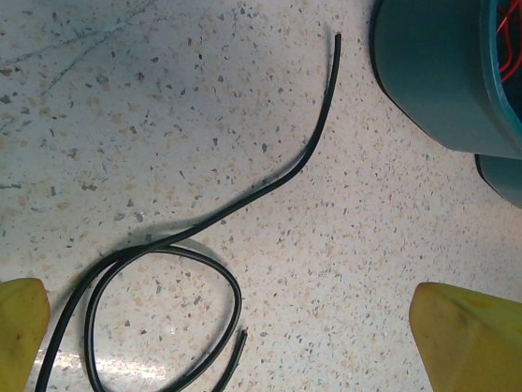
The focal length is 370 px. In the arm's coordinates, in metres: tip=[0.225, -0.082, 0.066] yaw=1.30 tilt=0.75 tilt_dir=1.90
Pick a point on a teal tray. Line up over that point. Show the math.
Teal tray: at (433, 55)
Spot straight below the gripper: (140, 249)
Error right in the image ≈ 0.133 m
Error up in the image ≈ 0.082 m
Image right, in the arm's axes = (cos(yaw), sin(yaw)) = (cos(1.30), sin(1.30)) = (0.267, 0.964)
Image up, in the arm's axes = (-sin(yaw), cos(yaw)) = (-0.964, 0.267)
Move = error right · image right + error up · image up = 0.133 · (0.267, 0.964) + 0.082 · (-0.964, 0.267) = (-0.044, 0.150) m
New position = tip + move = (0.225, -0.082) + (-0.044, 0.150) = (0.181, 0.068) m
Distance to move = √((-0.044)² + 0.150²) = 0.156 m
Lined up to begin with (within 0.02 m)? 0.156 ≥ 0.02, so no
